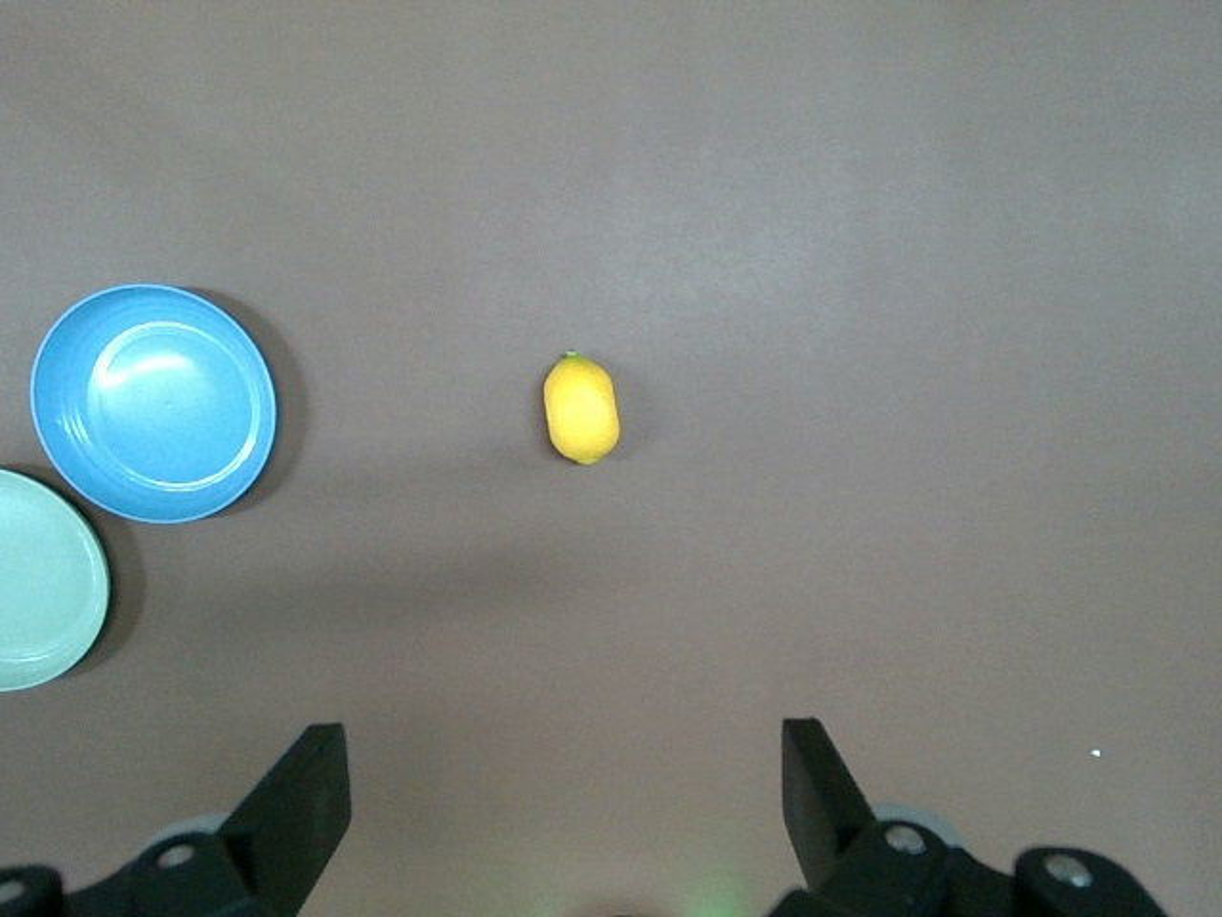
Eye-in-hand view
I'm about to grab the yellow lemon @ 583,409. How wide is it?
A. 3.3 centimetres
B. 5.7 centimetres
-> B.
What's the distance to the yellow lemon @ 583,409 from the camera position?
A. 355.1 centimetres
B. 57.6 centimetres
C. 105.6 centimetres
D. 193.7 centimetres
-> B.
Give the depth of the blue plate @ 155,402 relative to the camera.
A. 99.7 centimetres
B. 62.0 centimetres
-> B.
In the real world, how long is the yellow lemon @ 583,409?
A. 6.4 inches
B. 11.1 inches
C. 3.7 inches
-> C.
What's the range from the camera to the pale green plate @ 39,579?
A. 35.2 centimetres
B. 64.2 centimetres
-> B.
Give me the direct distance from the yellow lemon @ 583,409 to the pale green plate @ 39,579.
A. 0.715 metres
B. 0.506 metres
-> B.
